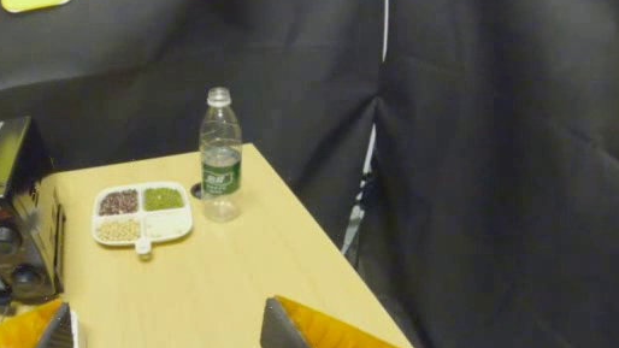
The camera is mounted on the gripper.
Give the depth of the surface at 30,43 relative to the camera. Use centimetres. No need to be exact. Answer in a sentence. The estimated depth of the surface at 30,43 from the camera is 56 centimetres.
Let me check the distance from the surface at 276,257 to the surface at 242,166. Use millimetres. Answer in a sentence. The straight-line distance between the surface at 276,257 and the surface at 242,166 is 263 millimetres.
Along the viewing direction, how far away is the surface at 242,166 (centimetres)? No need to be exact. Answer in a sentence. The camera is separated from the surface at 242,166 by 73 centimetres.
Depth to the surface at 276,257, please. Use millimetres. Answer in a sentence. From where the picture was taken, the surface at 276,257 is about 525 millimetres away.
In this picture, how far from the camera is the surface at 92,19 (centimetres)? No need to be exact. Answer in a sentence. Looking through the camera, the surface at 92,19 is about 59 centimetres away.
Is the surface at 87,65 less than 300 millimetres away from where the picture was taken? nope
